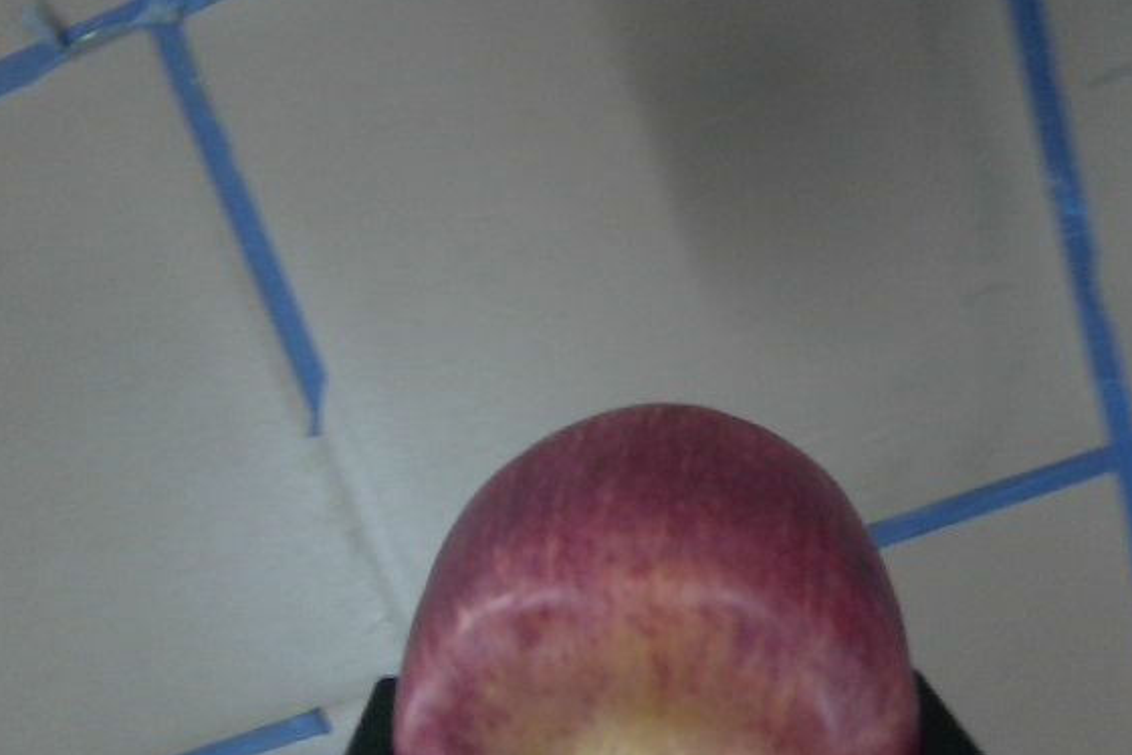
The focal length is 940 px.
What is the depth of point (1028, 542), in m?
0.318
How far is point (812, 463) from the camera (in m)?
0.145
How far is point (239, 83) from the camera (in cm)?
28.4
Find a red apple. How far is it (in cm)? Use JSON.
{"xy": [658, 628], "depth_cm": 11.1}
